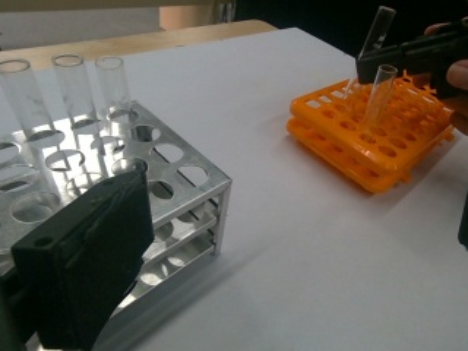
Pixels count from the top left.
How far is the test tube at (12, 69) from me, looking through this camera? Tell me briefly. The camera is 0.152 meters from the test tube at (12, 69).
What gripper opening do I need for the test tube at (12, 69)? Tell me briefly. Just about 0.016 meters.
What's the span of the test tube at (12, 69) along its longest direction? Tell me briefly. It comes to about 0.040 meters.
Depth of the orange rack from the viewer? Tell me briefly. The depth is 0.278 meters.
